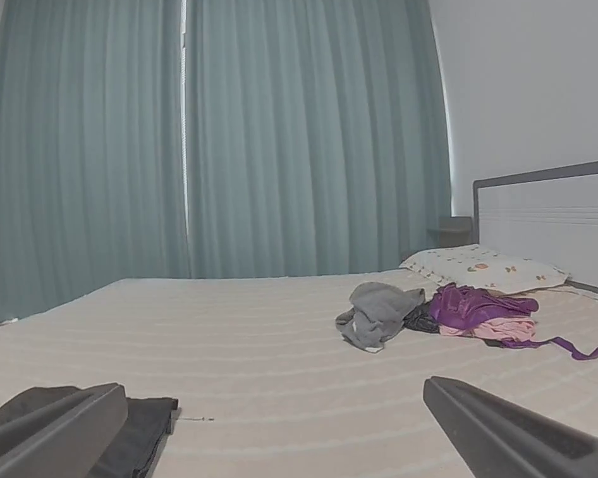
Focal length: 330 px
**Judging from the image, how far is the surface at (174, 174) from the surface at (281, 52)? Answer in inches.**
39.8 inches

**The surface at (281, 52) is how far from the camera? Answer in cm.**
185.6 centimetres

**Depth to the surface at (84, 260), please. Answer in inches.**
75.5 inches

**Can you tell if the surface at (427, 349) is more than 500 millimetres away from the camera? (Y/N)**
Y

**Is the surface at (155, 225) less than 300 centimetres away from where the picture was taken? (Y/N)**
Y

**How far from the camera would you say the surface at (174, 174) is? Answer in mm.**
1874 millimetres

